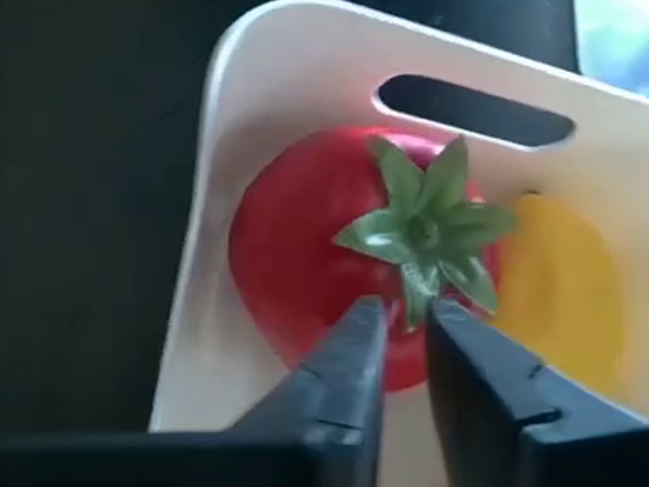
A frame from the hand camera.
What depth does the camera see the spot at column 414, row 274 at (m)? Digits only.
0.116
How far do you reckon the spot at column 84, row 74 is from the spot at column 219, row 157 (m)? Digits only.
0.078
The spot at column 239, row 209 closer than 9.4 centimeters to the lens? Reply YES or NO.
NO
